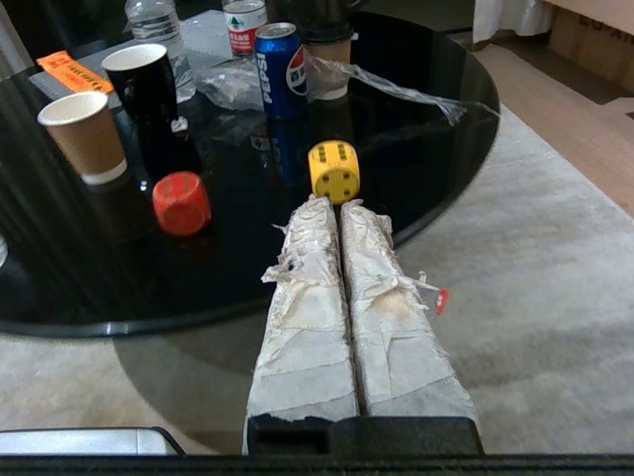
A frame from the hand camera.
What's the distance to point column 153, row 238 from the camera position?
Approximately 45.8 centimeters

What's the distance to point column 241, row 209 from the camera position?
Approximately 48.3 centimeters

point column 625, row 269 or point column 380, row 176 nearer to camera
Point column 380, row 176

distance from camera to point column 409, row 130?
Approximately 57.6 centimeters

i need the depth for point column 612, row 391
Approximately 73.7 centimeters

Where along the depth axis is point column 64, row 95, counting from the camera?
Approximately 76.8 centimeters

